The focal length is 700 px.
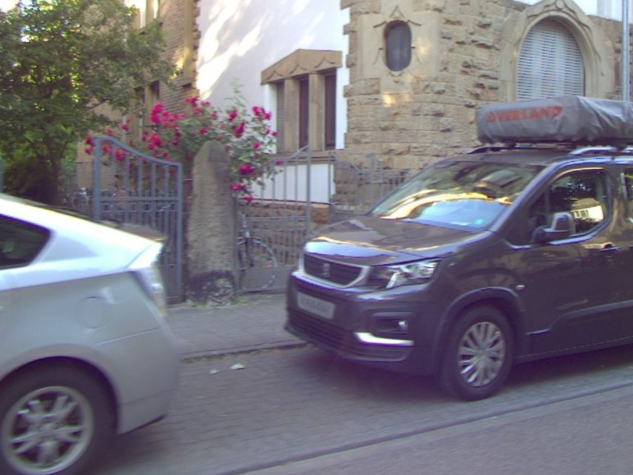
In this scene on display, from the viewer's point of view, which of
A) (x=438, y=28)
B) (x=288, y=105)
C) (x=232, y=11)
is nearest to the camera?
(x=438, y=28)

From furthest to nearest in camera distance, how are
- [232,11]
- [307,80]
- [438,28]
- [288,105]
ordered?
1. [232,11]
2. [288,105]
3. [307,80]
4. [438,28]

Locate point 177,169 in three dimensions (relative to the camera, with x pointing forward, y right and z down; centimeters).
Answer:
(900, -180, -85)

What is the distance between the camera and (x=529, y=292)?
211 inches

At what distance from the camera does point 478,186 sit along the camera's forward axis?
7069mm

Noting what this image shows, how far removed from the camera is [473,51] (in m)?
10.0

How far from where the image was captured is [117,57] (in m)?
14.7

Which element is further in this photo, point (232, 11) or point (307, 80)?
point (232, 11)

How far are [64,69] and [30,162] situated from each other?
2665 mm

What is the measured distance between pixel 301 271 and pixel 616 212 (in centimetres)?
275

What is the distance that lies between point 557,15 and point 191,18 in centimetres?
766

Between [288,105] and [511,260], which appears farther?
[288,105]

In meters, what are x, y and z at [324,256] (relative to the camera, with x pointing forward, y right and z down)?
(5.39, 0.06, 0.13)

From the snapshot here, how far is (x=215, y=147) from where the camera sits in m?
8.01

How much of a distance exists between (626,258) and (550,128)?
47.2 inches

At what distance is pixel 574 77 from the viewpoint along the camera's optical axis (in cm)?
1157

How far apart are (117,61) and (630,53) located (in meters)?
10.1

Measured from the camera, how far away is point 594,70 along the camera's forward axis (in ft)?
37.9

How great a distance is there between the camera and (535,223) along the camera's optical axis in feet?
17.7

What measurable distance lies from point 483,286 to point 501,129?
6.52 ft

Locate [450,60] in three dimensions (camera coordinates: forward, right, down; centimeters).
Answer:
(978, 189, -242)

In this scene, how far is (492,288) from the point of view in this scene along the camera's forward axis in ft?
16.8

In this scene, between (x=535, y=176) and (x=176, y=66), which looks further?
(x=176, y=66)
